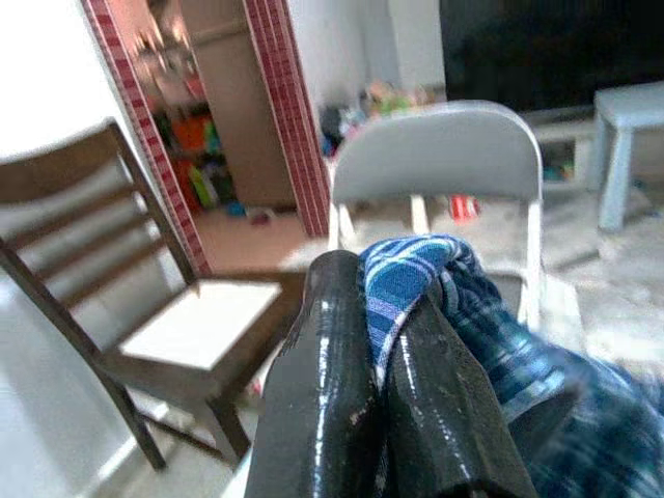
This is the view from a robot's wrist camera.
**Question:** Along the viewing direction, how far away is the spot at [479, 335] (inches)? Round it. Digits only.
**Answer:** 4

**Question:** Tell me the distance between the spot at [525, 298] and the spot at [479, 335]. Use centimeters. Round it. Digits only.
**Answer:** 75

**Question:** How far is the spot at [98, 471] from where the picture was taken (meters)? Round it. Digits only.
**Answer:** 1.05

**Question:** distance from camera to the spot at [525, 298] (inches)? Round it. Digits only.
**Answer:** 31

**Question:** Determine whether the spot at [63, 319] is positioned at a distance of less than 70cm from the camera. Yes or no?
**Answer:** No

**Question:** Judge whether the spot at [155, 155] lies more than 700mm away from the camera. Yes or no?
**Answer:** Yes

